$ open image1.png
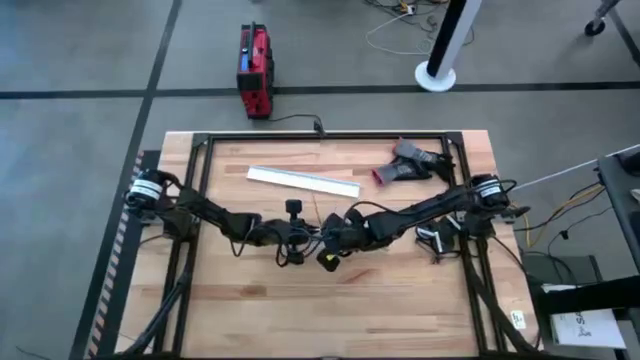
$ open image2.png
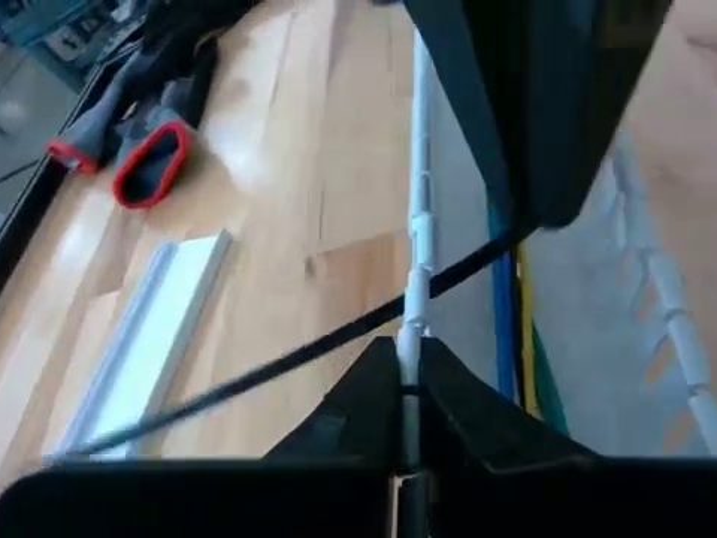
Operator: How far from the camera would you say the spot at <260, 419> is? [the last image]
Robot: ~20.5 cm
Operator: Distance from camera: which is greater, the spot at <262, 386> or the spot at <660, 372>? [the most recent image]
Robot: The spot at <262, 386>
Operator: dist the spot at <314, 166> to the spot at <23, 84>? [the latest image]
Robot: ~456.9 cm
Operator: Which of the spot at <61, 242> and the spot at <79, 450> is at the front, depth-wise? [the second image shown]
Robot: The spot at <79, 450>
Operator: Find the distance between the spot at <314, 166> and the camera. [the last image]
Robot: ~29.0 cm
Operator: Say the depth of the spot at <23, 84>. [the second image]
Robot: ~377.0 cm
